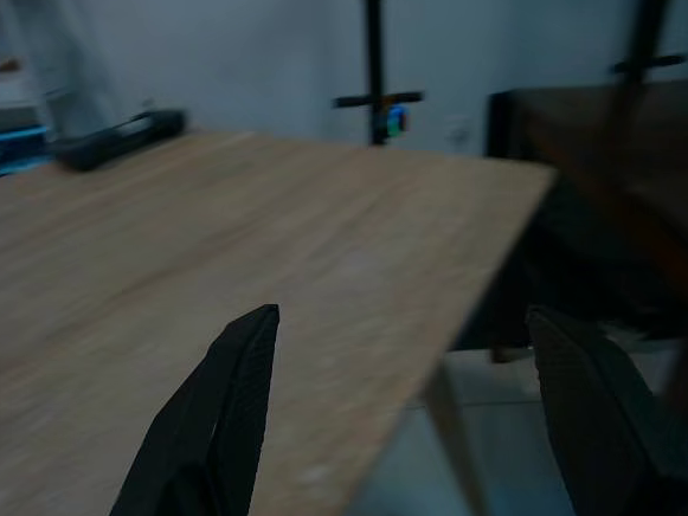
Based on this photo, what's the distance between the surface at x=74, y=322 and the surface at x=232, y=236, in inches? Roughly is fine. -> 5 in
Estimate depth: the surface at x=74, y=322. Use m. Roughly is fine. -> 0.33 m
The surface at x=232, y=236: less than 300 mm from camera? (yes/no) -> no
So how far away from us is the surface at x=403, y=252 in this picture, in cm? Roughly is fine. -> 37 cm
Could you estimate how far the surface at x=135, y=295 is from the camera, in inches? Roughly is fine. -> 14 in
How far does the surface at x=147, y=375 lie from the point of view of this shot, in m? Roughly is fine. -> 0.28 m
